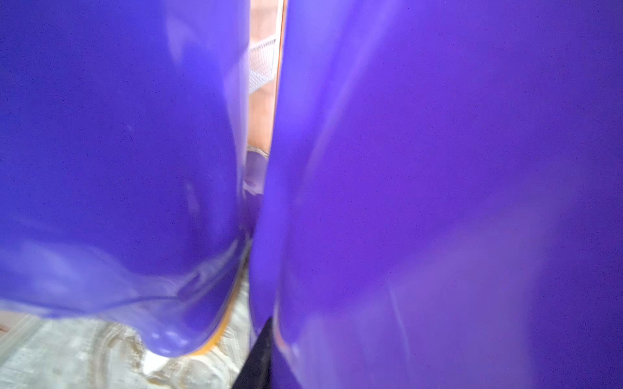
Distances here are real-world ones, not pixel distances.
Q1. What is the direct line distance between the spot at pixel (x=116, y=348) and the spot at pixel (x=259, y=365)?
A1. around 0.203 meters

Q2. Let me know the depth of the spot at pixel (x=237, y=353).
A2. around 0.197 meters

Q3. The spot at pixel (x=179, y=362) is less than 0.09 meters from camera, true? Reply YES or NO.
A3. NO

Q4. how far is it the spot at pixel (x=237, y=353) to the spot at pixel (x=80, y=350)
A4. around 0.127 meters

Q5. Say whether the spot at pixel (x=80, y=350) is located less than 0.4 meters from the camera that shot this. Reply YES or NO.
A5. YES

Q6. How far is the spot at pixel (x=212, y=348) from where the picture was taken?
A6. around 0.197 meters

